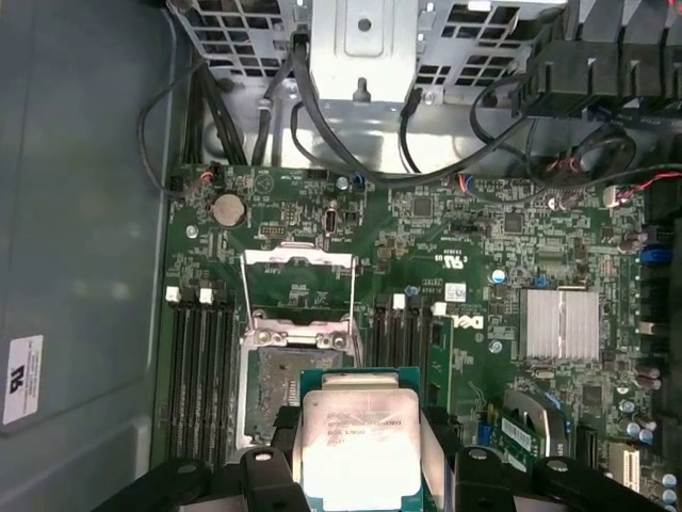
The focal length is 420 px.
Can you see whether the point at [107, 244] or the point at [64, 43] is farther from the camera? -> The point at [107, 244]
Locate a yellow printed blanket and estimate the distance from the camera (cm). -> No yellow printed blanket in view
